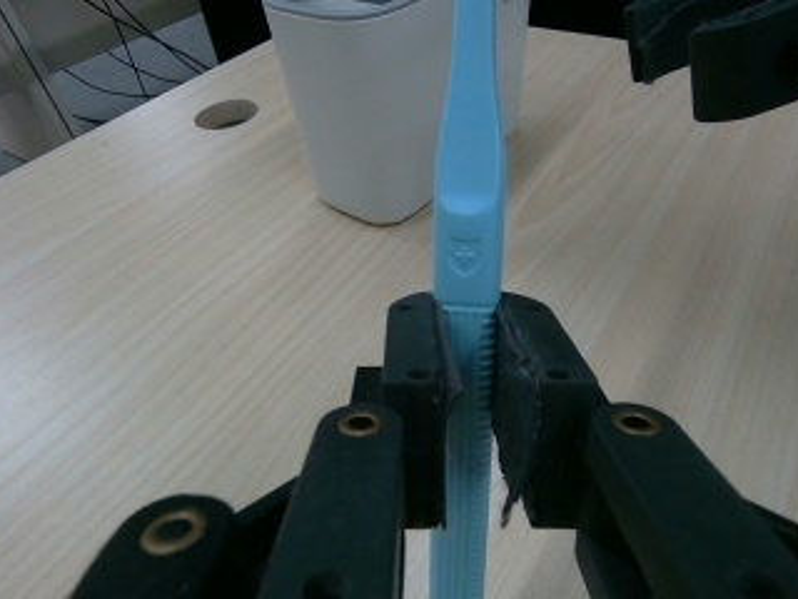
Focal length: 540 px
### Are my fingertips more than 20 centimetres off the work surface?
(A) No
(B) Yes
(A)

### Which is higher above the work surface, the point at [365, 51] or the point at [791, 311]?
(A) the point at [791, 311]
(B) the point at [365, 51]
(B)

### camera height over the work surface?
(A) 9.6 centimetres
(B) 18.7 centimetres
(B)

